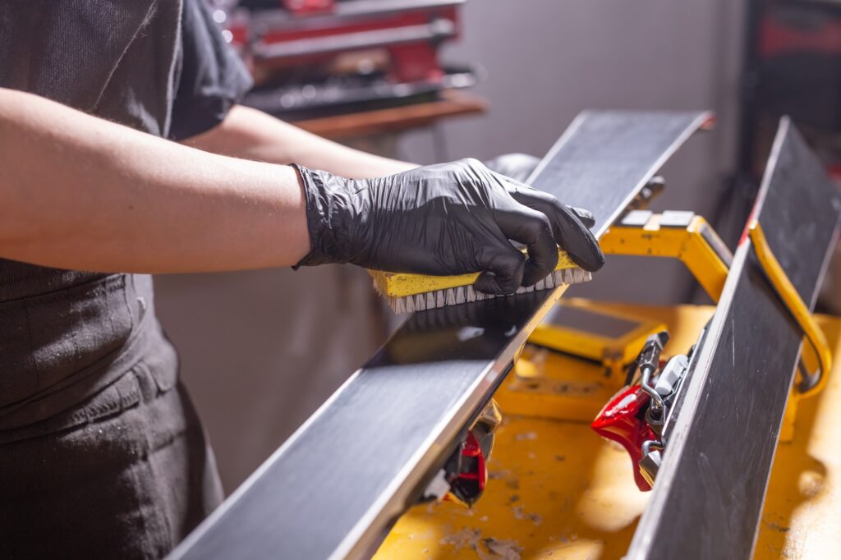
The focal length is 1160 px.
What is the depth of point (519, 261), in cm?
75.7
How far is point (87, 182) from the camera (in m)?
0.654
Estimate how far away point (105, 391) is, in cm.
84.7
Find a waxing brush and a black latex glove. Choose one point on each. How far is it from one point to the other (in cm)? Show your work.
Waxing brush: pixel (459, 286), depth ≈ 77.9 cm
Black latex glove: pixel (444, 224), depth ≈ 75.4 cm
Difference in the image plane ≈ 4.1 cm
Depth difference = 77.9 − 75.4 = 2.5 cm
Total distance = √(difference in the image plane² + depth difference²) = √(4.1² + 2.5²) = 4.8 cm
